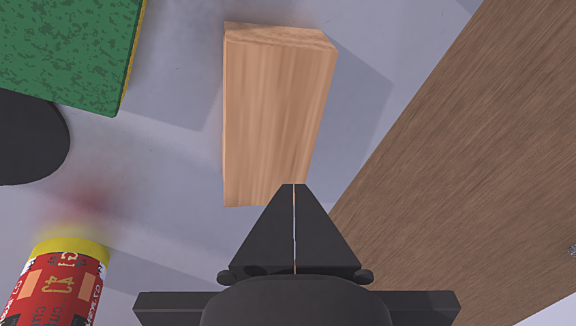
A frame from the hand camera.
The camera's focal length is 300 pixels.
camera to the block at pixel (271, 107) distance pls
17.8 cm
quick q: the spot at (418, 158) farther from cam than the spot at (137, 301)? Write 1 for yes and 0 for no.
1
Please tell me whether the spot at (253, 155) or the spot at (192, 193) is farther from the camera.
The spot at (192, 193)
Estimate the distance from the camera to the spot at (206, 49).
18.4 cm
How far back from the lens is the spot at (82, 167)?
22.2 cm
